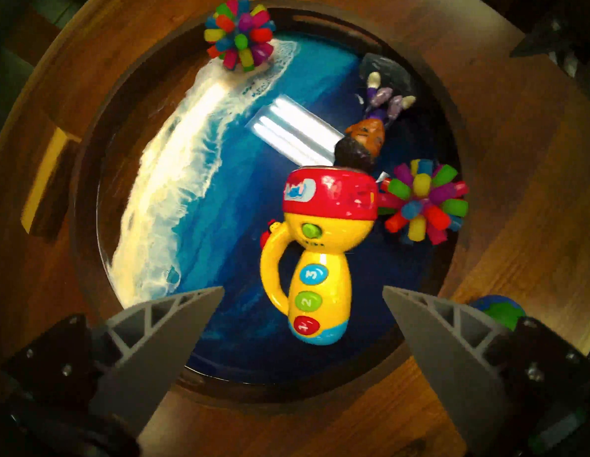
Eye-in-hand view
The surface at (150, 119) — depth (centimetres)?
27.1 cm
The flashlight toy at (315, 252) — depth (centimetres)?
18.9 cm
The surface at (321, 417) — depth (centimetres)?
24.6 cm
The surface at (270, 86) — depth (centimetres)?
25.4 cm
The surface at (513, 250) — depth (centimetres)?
22.6 cm
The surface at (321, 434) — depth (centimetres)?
24.5 cm
